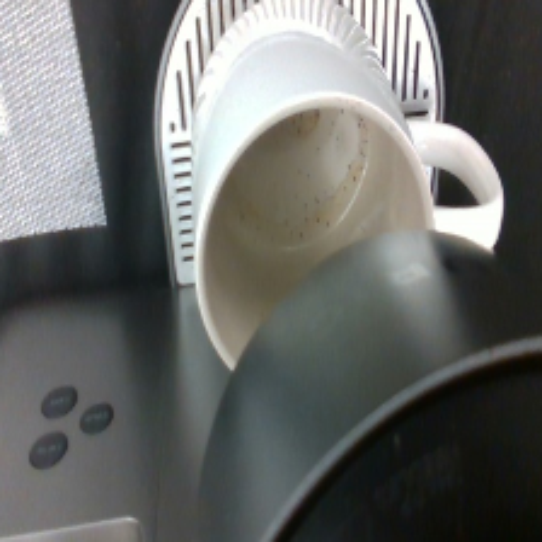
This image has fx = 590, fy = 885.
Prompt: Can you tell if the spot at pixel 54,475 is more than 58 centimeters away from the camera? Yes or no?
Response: no

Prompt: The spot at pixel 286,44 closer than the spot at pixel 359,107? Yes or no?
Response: no

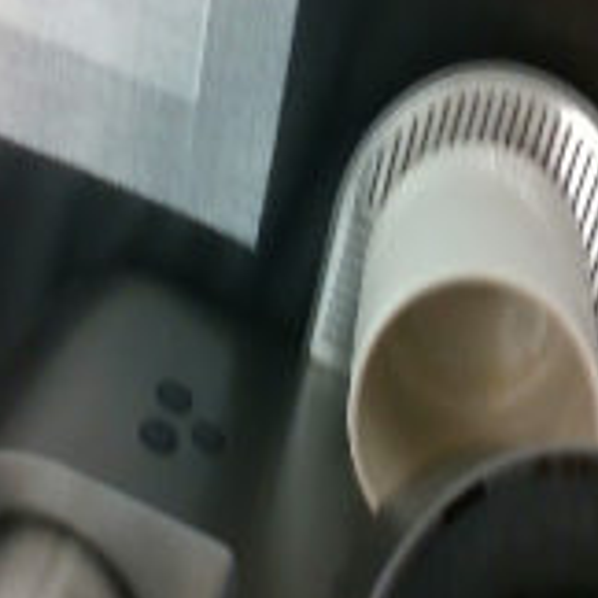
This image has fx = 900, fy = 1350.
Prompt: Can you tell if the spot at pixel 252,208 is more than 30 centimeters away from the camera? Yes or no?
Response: yes

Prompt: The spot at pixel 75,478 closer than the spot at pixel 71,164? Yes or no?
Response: yes

